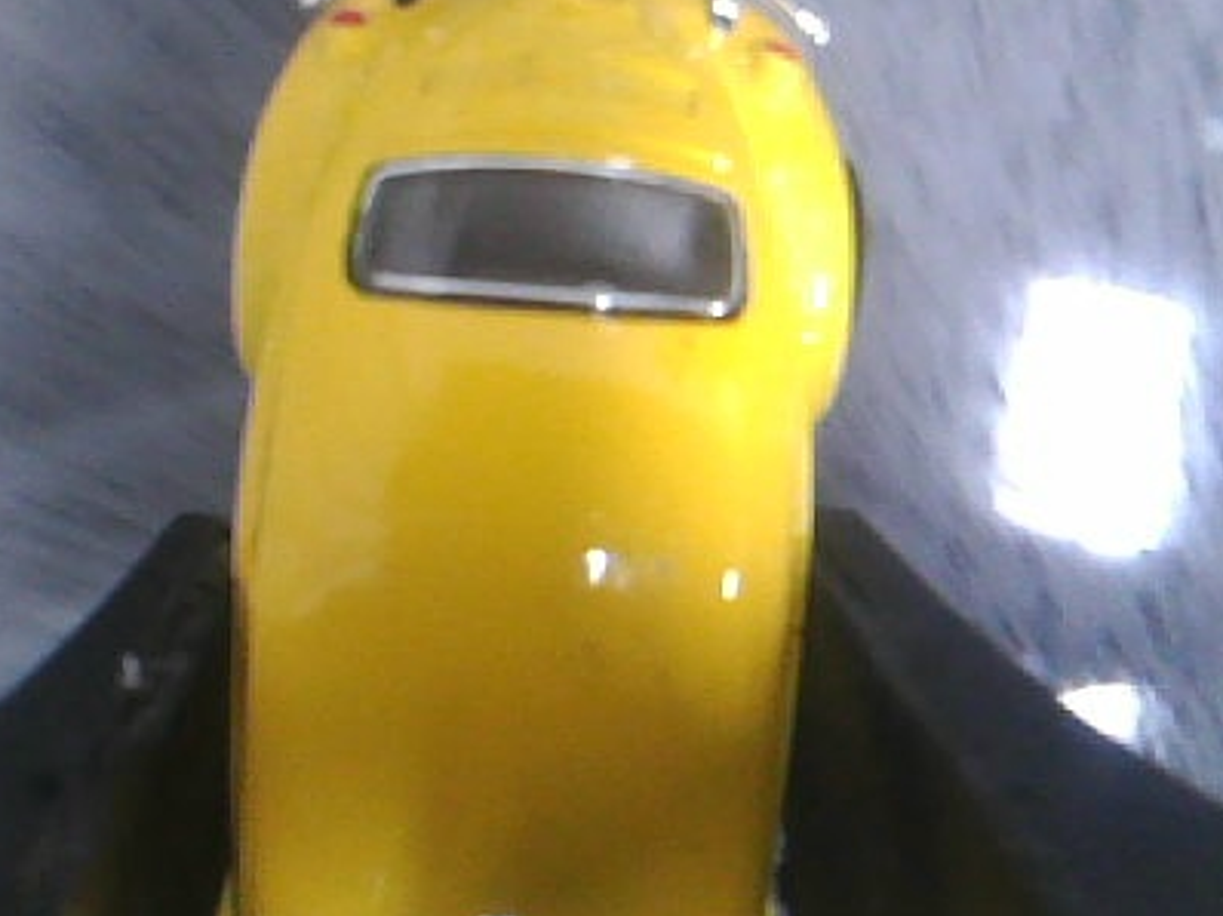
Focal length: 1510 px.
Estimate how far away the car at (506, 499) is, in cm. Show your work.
Physical span ≈ 3.7 cm
Opposite edges: (242, 484), (812, 518)
Span in pixels = √((812 − 242)² + (518 − 484)²) = 571 px
Distance from the camera = focal length × physical span / span in pixels = 1510 × 3.7 / 571 = 9.8 cm
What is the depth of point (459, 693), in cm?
9.2
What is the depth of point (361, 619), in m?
0.092
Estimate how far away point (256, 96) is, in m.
0.165
